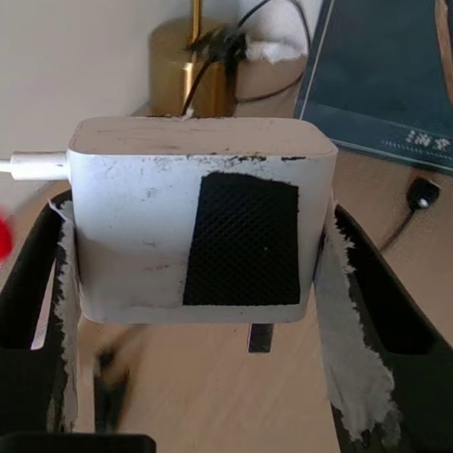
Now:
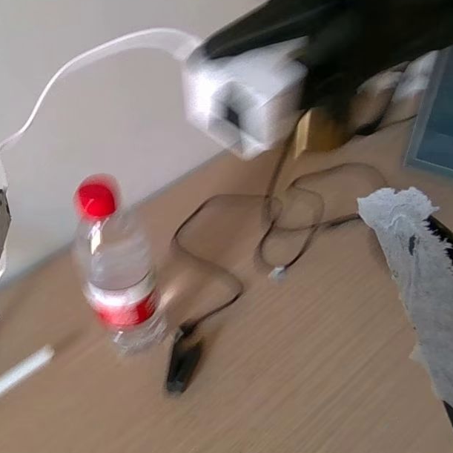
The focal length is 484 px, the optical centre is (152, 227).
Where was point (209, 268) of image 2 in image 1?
hidden
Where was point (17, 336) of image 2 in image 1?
out of view
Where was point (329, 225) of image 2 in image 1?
hidden
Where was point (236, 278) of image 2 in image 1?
hidden
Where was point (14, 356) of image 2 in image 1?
out of view
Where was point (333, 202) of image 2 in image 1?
hidden
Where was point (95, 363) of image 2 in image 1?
out of view
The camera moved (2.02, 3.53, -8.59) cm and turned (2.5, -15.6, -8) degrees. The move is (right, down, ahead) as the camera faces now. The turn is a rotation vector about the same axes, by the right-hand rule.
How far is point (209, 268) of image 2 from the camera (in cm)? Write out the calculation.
Match in image 1: hidden, so can't triangulate
Depth ≈ 62.8 cm
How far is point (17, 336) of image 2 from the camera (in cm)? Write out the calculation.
Match in image 1: out of view, so can't triangulate
Depth ≈ 57.8 cm
